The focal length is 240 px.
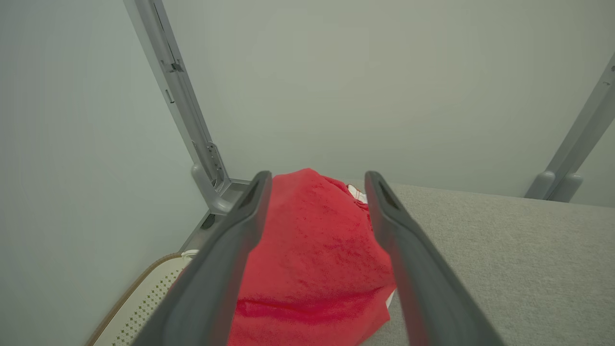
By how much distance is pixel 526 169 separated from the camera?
575 mm

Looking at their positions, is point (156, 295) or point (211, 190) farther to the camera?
point (211, 190)

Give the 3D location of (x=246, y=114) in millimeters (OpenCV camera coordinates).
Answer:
(-185, -154, 698)

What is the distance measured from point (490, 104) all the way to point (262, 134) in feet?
1.945

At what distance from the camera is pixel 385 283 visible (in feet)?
0.603

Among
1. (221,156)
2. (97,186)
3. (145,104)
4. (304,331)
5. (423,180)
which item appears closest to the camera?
(304,331)

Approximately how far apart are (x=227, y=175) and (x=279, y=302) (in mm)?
758

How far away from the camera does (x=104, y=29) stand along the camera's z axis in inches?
15.86

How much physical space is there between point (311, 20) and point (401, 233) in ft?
1.808

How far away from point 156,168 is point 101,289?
0.881ft

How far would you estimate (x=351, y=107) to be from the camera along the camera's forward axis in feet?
1.973

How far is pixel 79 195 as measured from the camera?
0.396 m

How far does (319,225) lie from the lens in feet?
0.631

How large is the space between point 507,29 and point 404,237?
57.2cm

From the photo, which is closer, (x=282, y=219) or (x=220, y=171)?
(x=282, y=219)

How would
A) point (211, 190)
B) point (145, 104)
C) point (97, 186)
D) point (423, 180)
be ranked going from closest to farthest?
point (97, 186) < point (145, 104) < point (423, 180) < point (211, 190)

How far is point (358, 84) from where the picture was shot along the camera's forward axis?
0.563 m

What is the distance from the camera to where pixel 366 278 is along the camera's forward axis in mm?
181

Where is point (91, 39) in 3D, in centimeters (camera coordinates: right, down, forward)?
(-37.7, -22.0, 38.5)

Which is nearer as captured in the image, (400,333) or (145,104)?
(400,333)

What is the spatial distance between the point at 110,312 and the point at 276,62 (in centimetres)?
65.2

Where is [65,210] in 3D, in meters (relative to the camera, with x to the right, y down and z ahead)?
(-0.411, 0.077, 0.376)

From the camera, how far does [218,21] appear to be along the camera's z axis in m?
0.558
